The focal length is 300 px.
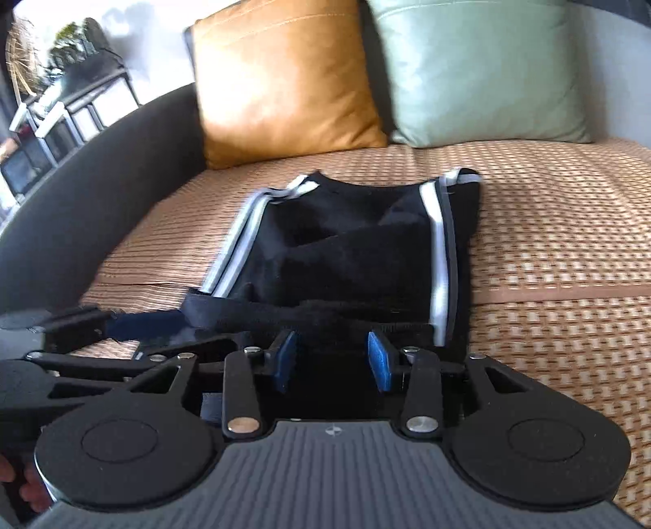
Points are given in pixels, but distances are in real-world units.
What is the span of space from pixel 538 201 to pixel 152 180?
77.4cm

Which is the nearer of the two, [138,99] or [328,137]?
[328,137]

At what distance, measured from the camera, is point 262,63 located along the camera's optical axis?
48.4cm

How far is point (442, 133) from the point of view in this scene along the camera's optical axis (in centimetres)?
48.5

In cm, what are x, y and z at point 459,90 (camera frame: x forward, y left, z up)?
(42.6, -21.8, 29.3)

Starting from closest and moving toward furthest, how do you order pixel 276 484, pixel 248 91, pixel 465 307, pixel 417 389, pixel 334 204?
pixel 276 484 → pixel 417 389 → pixel 465 307 → pixel 334 204 → pixel 248 91

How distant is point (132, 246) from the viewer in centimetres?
49.2

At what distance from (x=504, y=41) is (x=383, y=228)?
43.3 cm

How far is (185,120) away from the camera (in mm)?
703

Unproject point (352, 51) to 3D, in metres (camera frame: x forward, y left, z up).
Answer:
(0.464, -0.037, 0.390)

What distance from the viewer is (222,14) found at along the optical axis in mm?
472

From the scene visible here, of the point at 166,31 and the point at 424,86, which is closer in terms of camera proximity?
the point at 424,86

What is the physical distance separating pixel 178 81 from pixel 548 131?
1.045 metres

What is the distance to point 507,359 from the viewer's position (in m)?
0.190

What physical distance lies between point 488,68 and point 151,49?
3.333 feet

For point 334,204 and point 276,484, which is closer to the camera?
point 276,484

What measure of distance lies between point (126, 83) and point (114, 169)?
1.751 feet

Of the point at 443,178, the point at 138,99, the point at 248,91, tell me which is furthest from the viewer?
the point at 138,99

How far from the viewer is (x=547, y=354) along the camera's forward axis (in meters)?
0.181

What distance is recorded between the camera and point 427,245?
248 mm

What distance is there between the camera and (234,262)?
30.6cm

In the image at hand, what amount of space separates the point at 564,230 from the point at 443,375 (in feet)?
0.949

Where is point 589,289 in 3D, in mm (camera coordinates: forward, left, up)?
(200, -234, -26)
